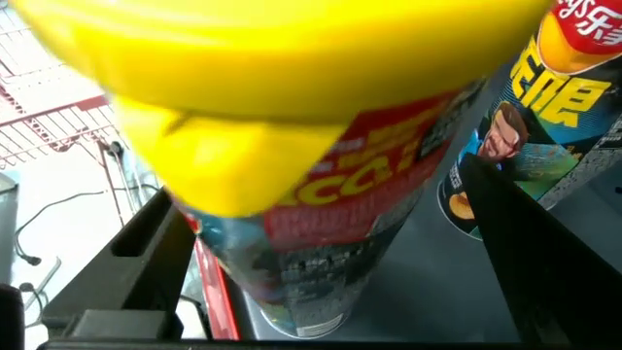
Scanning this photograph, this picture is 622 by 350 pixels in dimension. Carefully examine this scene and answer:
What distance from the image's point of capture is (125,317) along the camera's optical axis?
0.064 meters

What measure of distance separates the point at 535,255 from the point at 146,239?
101 mm

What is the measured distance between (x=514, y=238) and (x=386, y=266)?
0.463 feet

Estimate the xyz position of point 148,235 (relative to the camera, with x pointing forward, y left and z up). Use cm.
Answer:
(8.6, 4.3, -1.7)

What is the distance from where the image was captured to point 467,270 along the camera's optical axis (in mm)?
224

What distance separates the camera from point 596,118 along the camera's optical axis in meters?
0.138

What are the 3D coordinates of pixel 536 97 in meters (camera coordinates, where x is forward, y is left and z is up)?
(0.143, -0.101, 0.033)

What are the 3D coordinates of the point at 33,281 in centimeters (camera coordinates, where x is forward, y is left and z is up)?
(118.4, 101.2, -39.9)

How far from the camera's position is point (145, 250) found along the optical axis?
8.3 cm

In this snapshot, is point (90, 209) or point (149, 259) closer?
point (149, 259)

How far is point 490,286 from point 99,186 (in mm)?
1558

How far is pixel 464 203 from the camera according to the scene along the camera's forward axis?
8.74 inches

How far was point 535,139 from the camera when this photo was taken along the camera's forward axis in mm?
155

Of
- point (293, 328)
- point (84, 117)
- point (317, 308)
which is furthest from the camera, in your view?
point (84, 117)

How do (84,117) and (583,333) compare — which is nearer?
(583,333)

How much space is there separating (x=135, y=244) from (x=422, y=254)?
0.197 m

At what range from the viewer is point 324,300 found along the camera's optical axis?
0.382 feet

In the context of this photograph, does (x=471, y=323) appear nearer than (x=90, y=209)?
Yes

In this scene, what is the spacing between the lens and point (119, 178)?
54.37 inches

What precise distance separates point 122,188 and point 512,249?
4.980 feet

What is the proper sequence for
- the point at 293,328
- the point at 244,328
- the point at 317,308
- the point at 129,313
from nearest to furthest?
the point at 129,313, the point at 317,308, the point at 293,328, the point at 244,328

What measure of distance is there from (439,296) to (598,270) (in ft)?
0.515

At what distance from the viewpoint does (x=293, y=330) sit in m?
0.168
